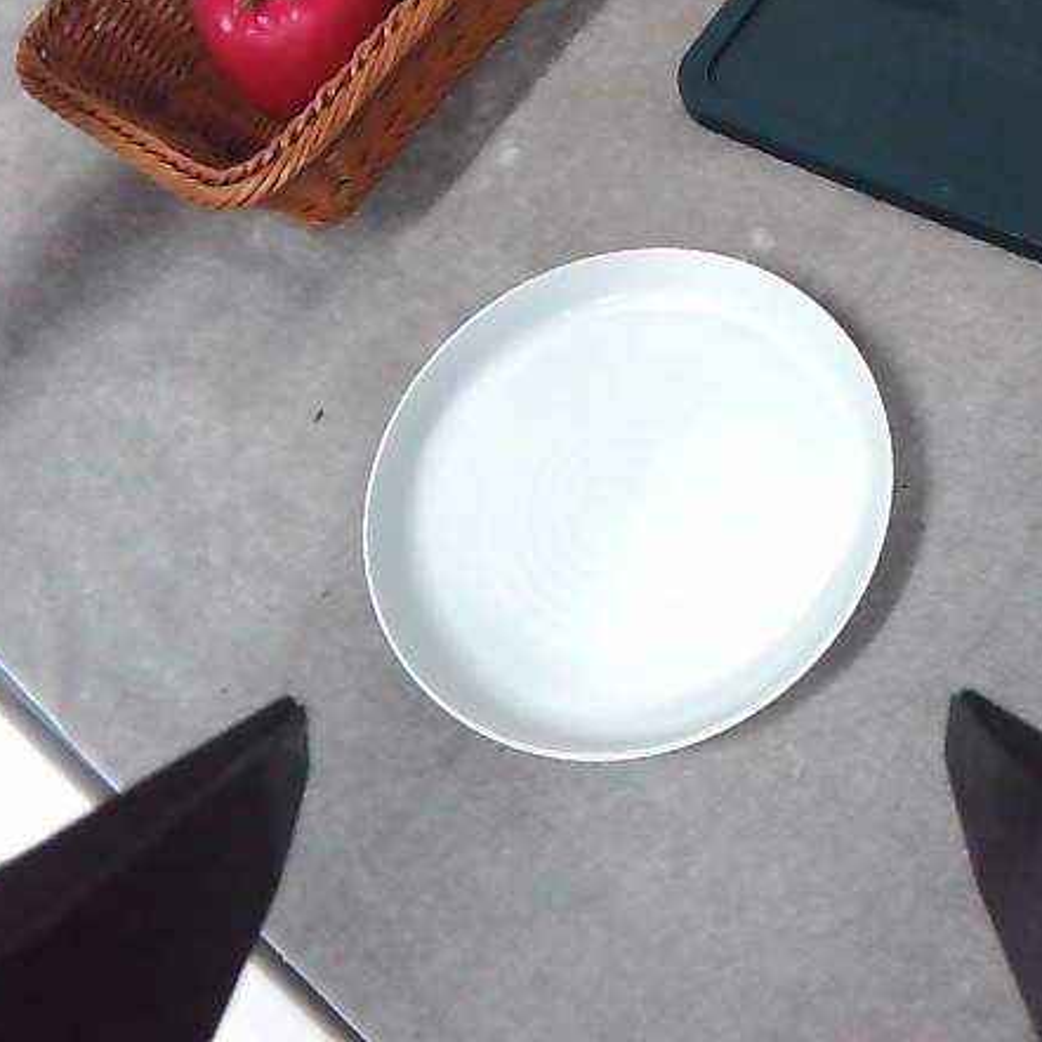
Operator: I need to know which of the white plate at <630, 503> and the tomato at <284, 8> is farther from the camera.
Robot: tomato
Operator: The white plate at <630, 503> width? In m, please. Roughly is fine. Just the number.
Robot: 0.19
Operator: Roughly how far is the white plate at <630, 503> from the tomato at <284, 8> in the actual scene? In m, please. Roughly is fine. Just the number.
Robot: 0.26
